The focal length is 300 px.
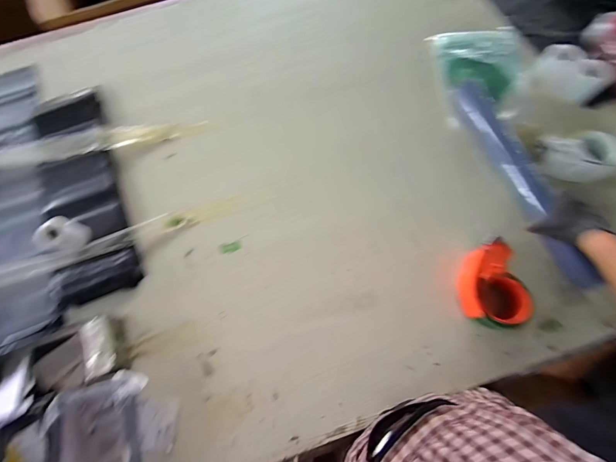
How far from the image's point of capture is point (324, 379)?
0.516m

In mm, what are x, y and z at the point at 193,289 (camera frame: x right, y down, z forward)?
(-225, 116, 566)

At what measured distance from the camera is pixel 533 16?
2.541 feet

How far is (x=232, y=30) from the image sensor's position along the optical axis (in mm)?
877

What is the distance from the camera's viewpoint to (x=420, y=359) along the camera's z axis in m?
0.525

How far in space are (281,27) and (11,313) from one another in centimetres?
94.6

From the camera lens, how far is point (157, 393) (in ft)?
1.662

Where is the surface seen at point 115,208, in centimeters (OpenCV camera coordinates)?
(-41.0, -4.6, 60.9)

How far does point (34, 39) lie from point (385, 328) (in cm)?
111.2

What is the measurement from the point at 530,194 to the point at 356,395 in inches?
19.28

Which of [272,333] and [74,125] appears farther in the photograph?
[74,125]

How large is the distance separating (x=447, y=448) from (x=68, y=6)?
59.65 inches

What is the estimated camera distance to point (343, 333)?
545 mm

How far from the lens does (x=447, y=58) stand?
72.4 centimetres

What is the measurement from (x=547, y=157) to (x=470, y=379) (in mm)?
468

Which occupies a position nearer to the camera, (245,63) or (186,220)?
(186,220)

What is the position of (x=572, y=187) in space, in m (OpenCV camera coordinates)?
(0.523, -0.085, 0.612)

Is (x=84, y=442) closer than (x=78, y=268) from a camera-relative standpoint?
Yes

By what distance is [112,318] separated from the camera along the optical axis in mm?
539

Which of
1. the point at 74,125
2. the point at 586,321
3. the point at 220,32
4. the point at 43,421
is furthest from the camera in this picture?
the point at 220,32

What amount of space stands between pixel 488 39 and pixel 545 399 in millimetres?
783

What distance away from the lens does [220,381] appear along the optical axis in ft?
1.692

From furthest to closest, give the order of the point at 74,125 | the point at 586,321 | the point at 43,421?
the point at 74,125 → the point at 586,321 → the point at 43,421
